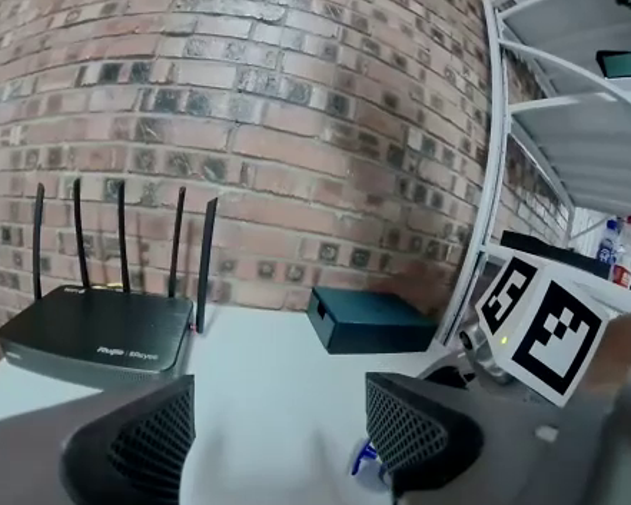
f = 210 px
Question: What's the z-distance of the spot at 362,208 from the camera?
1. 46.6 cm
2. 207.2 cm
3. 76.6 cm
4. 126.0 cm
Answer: 1. 46.6 cm

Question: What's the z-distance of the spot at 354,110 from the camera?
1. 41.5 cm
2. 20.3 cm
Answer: 1. 41.5 cm

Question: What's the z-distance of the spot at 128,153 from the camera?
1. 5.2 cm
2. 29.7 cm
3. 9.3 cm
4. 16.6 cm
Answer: 2. 29.7 cm

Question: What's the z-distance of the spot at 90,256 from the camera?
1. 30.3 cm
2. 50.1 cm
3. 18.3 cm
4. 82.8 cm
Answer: 1. 30.3 cm

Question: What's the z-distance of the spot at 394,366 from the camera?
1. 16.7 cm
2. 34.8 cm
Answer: 2. 34.8 cm

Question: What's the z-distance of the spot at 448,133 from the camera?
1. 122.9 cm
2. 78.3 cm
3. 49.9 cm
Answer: 3. 49.9 cm

